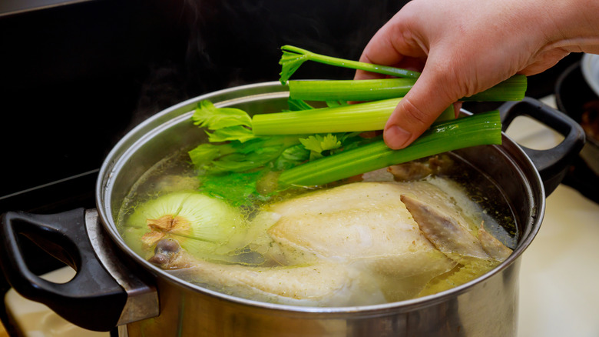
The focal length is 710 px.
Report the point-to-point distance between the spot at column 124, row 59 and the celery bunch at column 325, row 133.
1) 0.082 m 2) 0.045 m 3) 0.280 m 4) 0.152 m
4)
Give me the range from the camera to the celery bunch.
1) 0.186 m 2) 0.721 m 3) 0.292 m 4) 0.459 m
4)
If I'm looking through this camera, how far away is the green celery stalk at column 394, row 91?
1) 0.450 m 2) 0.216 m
1)
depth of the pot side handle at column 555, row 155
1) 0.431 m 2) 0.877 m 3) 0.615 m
1)
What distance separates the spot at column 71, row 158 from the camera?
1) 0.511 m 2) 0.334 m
1)
